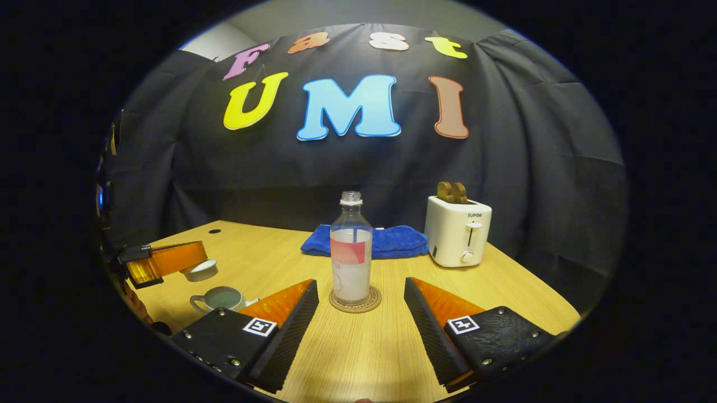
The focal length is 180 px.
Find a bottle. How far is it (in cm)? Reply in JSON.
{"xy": [351, 254], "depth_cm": 21.2}
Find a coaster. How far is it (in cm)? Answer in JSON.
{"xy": [357, 308], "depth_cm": 22.9}
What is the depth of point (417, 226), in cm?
59.5
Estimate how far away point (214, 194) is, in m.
0.68
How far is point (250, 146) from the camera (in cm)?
61.9
